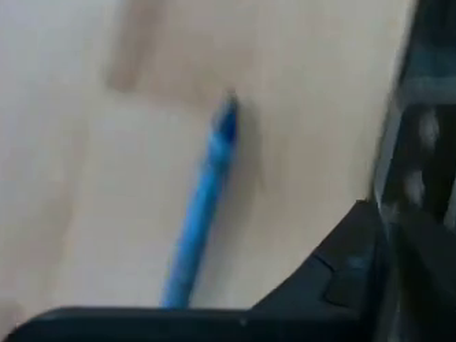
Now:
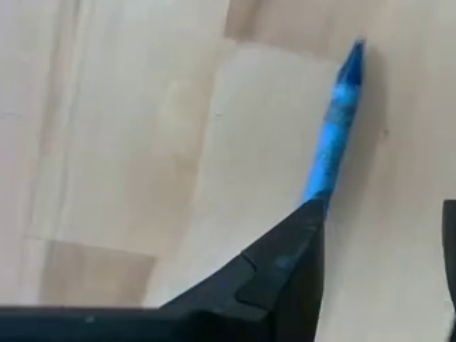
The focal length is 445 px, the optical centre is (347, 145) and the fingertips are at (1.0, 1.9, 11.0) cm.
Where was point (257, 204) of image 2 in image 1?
[132, 248]
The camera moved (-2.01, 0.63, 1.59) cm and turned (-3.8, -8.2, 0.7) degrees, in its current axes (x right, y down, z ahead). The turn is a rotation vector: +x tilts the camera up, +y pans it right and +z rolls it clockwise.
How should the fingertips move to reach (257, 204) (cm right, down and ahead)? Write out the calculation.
Same point in image 1: (132, 248)
Lens distortion: small
Corrected for the turn = (132, 248) rotated by (3.8, 8.2, -0.7) degrees = (209, 215)
Shift in x = 209 - 257 = -48 px
Pixels from centre = 209 - 347 = -138 px
Depth = (focal length * move right - pixels from centre * move ahead) / shift = (445 * (-2.01) - (-138) * 1.59) / (-48) = (-894.45 - (-219.42)) / (-48) = -675.03 / (-48) = 14.1 cm
Right of the camera = (x - centre x) * depth / focal length = (257 - 347) * 14.1 / 445 = -2.9 cm
Down from the camera = (y - centre y) * depth / focal length = (204 - 145) * 14.1 / 445 = 1.9 cm
Offset = (right, down, depth) - fingertips = (-2.9, 1.9, 14.1) - (1.0, 1.9, 11.0) = (-3.9, 0.0, 3.1) cm
Between the fingers? no
